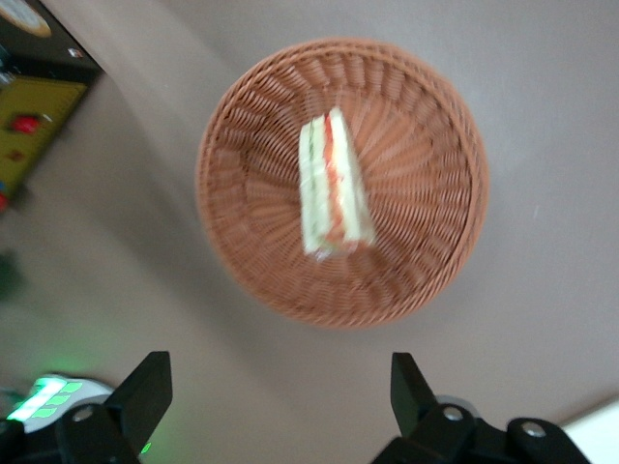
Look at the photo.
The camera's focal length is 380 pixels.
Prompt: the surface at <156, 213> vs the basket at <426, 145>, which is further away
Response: surface at <156, 213>

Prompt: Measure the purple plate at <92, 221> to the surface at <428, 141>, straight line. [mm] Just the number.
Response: Not visible.

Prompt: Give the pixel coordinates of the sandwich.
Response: <333, 185>

